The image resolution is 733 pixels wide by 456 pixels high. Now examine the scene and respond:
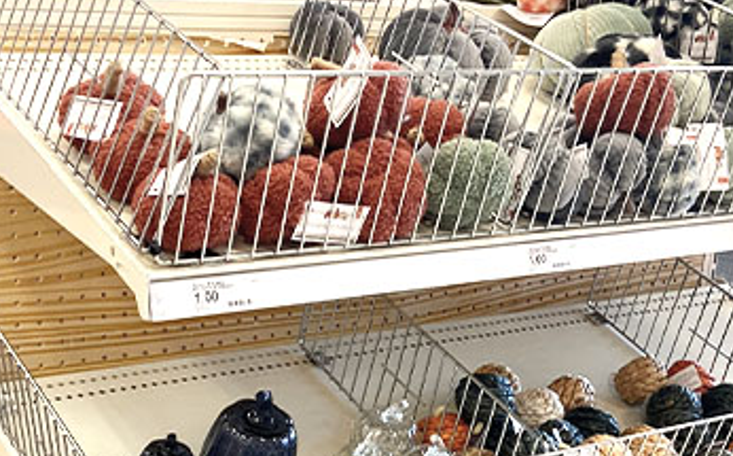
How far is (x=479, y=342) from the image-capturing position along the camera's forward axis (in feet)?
6.13

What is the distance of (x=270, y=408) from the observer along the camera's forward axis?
1301 mm

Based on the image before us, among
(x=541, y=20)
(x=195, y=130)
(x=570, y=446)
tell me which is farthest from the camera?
(x=541, y=20)

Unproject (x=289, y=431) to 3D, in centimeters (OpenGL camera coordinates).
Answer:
(-9, -24, -129)

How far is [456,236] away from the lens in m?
1.17

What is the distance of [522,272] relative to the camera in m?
1.19

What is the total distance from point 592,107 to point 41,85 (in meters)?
0.65

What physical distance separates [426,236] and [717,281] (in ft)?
3.72

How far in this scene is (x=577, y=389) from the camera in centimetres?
165

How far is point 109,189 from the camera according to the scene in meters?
1.07

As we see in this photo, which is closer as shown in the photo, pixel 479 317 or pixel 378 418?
pixel 378 418

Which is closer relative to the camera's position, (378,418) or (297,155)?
(297,155)

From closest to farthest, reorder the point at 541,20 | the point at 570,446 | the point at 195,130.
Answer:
the point at 195,130 → the point at 570,446 → the point at 541,20

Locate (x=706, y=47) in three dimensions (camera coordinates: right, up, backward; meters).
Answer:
(0.50, 0.26, -1.60)

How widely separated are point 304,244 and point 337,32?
55 centimetres

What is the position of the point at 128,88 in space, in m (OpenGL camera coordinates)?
(-0.24, 0.14, -1.15)

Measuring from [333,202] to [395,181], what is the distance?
0.22ft

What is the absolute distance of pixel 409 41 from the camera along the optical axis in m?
1.51

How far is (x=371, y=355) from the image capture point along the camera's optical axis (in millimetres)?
1743

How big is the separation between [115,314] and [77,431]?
205 millimetres

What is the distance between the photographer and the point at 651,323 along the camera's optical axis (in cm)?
205

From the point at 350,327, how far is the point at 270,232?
0.75 meters
